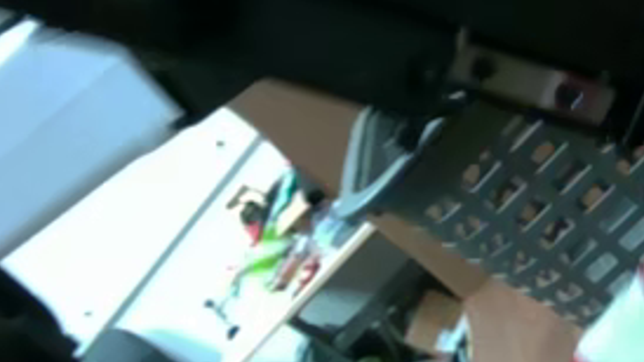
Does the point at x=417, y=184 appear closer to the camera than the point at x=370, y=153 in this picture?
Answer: yes
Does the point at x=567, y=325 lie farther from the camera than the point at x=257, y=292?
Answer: no
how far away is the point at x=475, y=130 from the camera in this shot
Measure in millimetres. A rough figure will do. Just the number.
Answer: 461
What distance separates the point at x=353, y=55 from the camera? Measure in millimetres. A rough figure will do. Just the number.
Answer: 149
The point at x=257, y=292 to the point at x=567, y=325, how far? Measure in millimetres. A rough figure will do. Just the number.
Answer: 1819
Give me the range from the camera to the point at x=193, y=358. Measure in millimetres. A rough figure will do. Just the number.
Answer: 2885
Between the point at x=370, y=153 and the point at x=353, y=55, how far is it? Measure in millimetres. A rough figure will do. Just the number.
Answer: 425
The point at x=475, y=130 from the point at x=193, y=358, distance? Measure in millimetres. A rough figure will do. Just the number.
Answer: 2578
